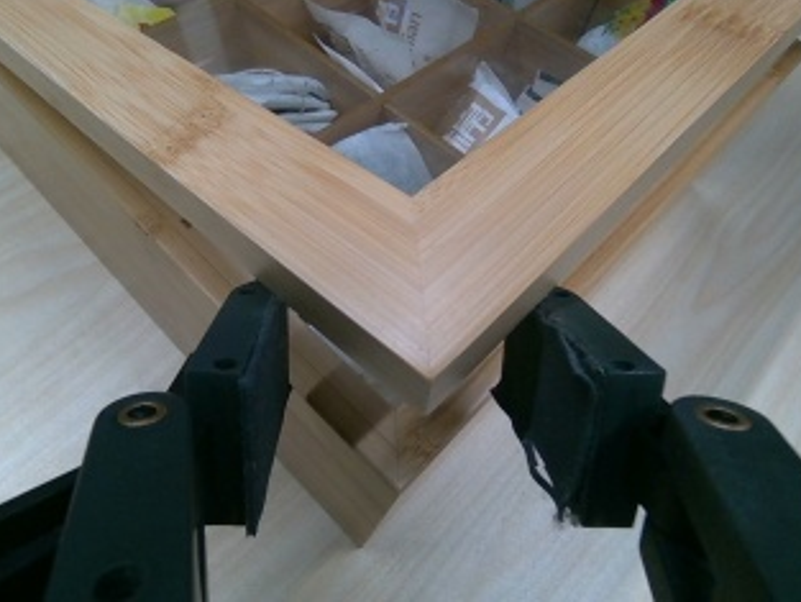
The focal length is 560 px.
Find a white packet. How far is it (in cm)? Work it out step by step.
Pixel: (382, 147)
Edge pixels: (360, 132), (428, 173)
Apparent size = √((428 - 360)² + (173 - 132)²) = 79 px
Real size ≈ 2.3 cm
Distance from the camera = focal length × real size / apparent size = 560 × 2.3 / 79 = 16.3 cm
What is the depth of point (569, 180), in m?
0.088
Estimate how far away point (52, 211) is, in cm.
22.7
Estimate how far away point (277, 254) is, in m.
0.085
